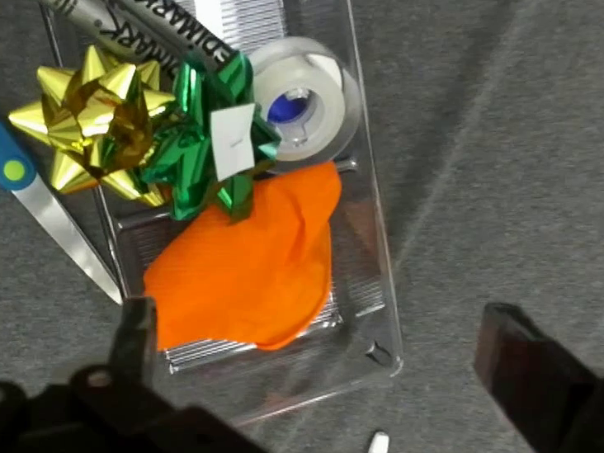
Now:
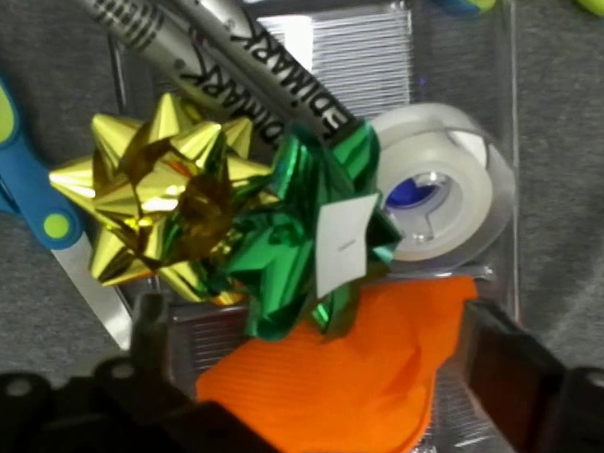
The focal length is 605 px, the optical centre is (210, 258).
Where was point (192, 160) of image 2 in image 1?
[117, 94]
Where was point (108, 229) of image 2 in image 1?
[60, 151]
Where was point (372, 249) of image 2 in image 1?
[257, 147]
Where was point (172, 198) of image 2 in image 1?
[104, 124]
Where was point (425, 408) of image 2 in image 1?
[325, 281]
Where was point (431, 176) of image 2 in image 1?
[298, 91]
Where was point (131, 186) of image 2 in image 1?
[73, 118]
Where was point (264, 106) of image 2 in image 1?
[167, 51]
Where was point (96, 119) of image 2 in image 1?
[40, 70]
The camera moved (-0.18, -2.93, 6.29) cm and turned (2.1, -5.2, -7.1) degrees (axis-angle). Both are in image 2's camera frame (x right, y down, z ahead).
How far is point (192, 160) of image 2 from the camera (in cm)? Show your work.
Match in image 1: (117, 94)
Lens distortion: small
Corrected for the turn = (117, 94) rotated by (-2.1, 5.2, 7.1) degrees = (192, 112)
Parallax in y = 112 − 160 = -48 px
Pixels from centre = 112 − 258 = -146 px
Depth = (focal length × move down − pixels from centre × move ahead) ÷ parallax = (605 × (-2.93) − (-146) × 6.29) ÷ (-48) = (-1772.65 − (-918.34)) ÷ (-48) = -854.31 ÷ (-48) = 17.8 cm
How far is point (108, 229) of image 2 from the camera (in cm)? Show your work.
Match in image 1: (60, 151)
Lens distortion: small
Corrected for the turn = (60, 151) rotated by (-2.1, 5.2, 7.1) degrees = (130, 161)
Parallax in y = 161 − 229 = -68 px
Pixels from centre = 161 − 258 = -97 px
Depth = (focal length × move down − pixels from centre × move ahead) ÷ parallax = (605 × (-2.93) − (-97) × 6.29) ÷ (-68) = (-1772.65 − (-610.13)) ÷ (-68) = -1162.52 ÷ (-68) = 17.1 cm
